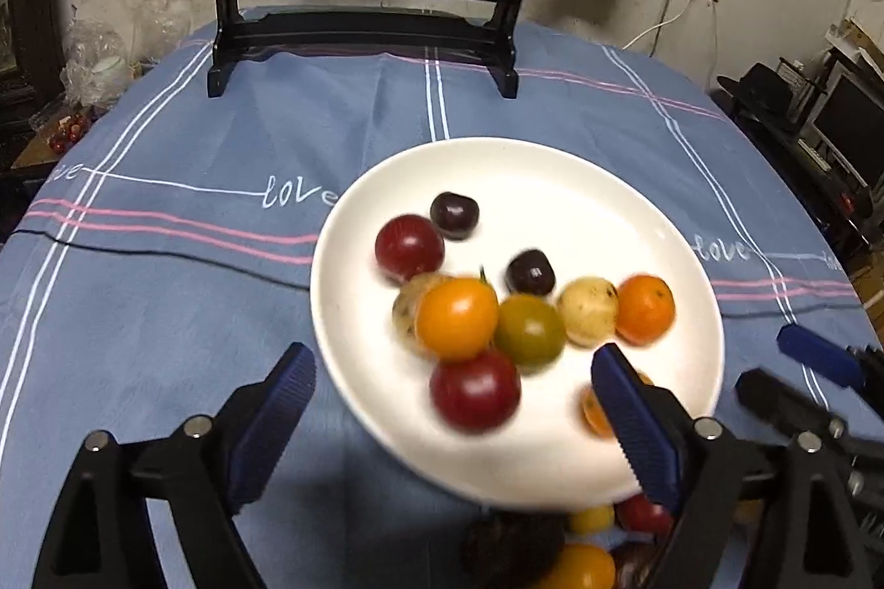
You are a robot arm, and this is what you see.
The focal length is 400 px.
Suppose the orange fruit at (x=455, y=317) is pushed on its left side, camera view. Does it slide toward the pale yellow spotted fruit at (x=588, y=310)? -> Yes
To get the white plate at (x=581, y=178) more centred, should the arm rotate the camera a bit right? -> Yes
